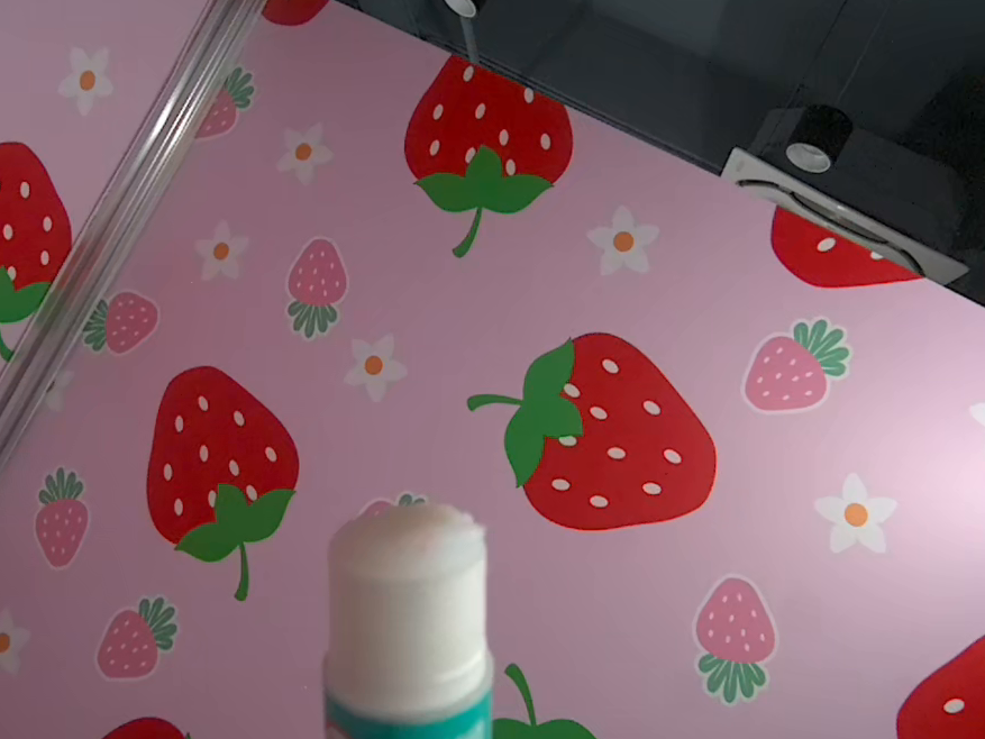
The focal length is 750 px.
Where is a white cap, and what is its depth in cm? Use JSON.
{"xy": [406, 563], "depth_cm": 7.0}
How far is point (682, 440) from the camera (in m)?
0.658
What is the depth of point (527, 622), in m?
0.662
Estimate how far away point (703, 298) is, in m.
0.673
